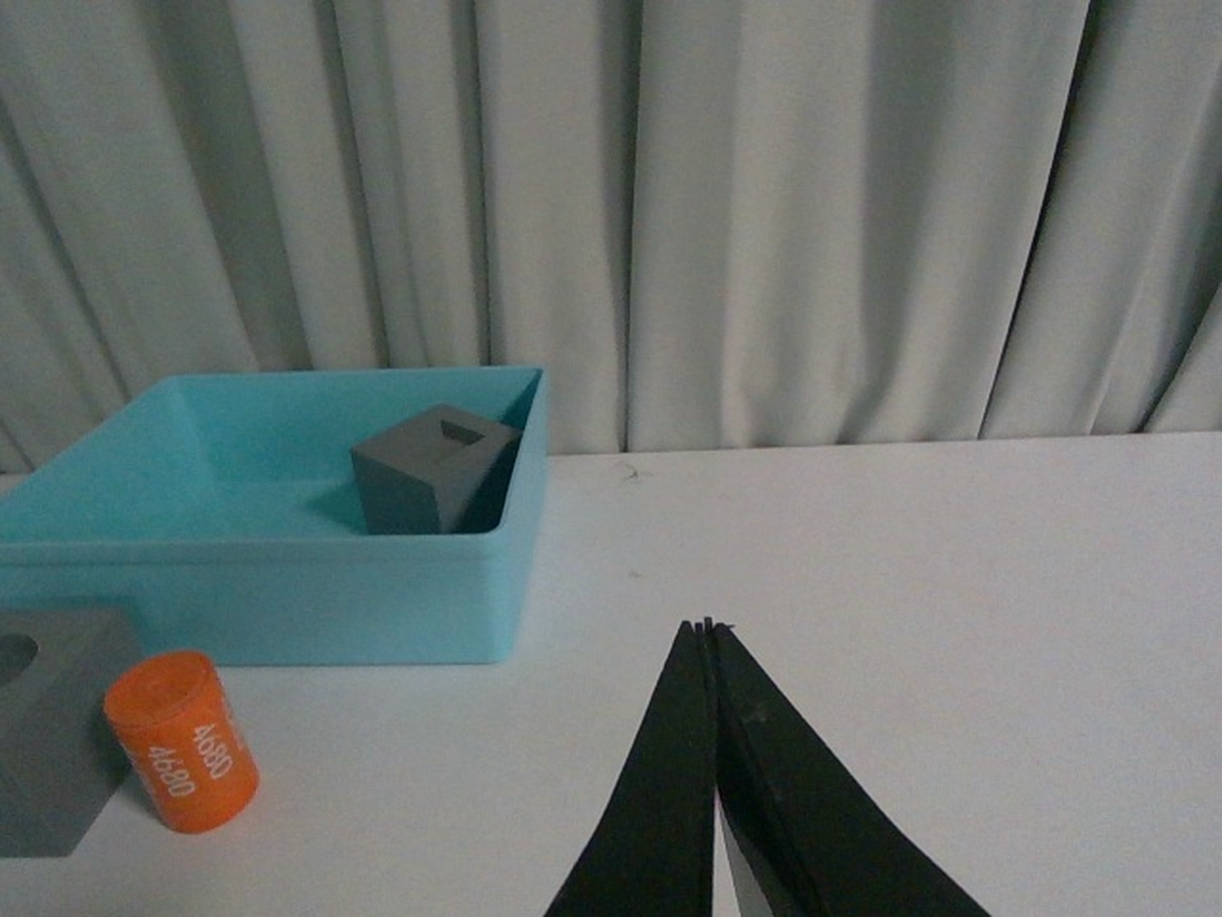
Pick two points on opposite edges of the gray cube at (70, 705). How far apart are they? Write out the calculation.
Actual span ≈ 12.1 cm
Edge pixels: (70, 610), (70, 853)
Span in the image = 853 − 610 = 243 px
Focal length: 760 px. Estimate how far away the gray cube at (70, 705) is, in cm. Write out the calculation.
Distance from the camera = focal length × actual span ÷ span in the image = 760 × 12.1 ÷ 243 = 37.8 cm
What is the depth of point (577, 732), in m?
0.425
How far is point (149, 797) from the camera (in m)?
0.397
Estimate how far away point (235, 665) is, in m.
0.475
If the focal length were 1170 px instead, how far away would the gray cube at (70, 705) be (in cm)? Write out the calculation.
Distance from the camera = focal length × actual span ÷ span in the image = 1170 × 12.1 ÷ 243 = 58.3 cm
